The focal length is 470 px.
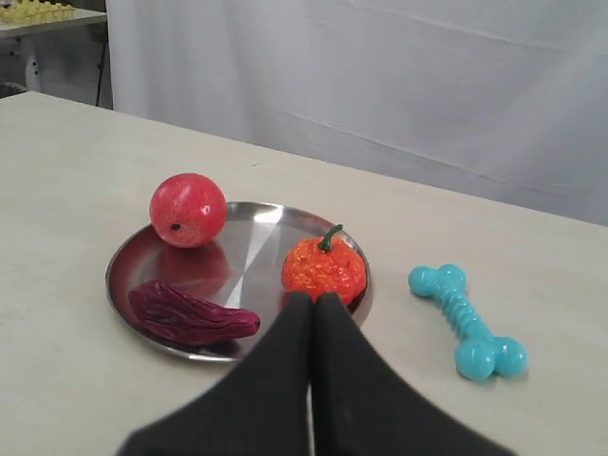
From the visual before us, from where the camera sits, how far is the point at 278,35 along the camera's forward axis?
1.11 meters

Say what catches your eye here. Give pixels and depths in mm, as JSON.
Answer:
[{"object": "red apple", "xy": [188, 209], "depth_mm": 482}, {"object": "orange pumpkin-like fruit", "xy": [324, 268], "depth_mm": 430}, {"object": "turquoise bone", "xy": [466, 320], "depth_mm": 416}, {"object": "silver plate", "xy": [250, 252], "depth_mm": 524}]

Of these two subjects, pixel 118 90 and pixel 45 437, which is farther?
pixel 118 90

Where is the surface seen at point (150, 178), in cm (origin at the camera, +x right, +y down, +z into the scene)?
(-22.1, -4.5, 68.0)

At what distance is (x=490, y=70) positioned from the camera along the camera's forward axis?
980 millimetres

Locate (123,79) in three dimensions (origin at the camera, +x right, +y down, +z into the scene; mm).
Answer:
(-493, -355, 1291)

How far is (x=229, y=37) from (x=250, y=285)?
851 millimetres

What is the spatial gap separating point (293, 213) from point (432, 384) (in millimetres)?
266

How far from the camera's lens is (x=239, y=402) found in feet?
0.22

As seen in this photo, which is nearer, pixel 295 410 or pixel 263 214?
pixel 295 410

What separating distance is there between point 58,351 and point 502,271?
1.482 ft

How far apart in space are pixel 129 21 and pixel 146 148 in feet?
2.00

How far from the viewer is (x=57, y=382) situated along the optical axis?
0.37m

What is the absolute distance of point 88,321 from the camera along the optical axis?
0.42m

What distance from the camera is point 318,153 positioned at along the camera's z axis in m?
1.21

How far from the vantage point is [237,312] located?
0.39 metres

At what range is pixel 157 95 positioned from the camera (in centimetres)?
129.9

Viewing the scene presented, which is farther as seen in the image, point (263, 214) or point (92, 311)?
point (263, 214)
